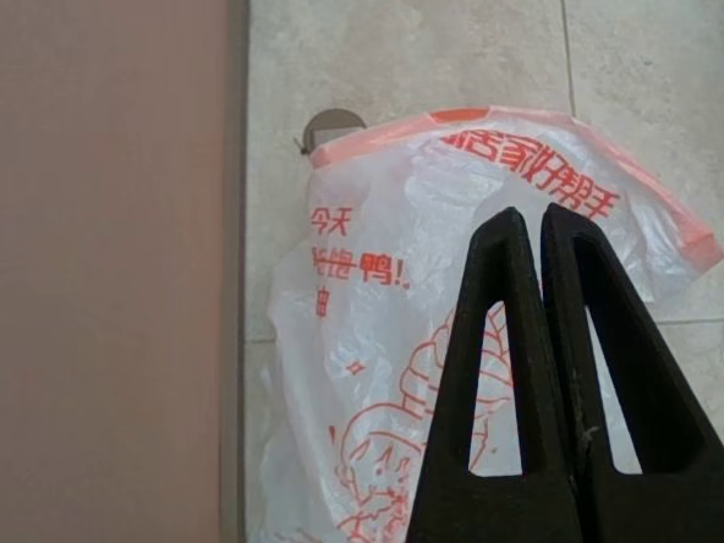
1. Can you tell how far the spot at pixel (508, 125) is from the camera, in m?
0.536 meters
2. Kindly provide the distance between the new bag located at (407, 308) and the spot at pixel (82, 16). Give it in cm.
24.0 centimeters
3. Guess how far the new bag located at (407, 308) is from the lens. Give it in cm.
48.4 centimeters
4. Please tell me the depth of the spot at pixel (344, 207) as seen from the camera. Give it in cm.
51.4 centimeters
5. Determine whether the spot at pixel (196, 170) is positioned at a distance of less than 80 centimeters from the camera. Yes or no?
Yes
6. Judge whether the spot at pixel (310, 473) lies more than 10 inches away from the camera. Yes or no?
Yes
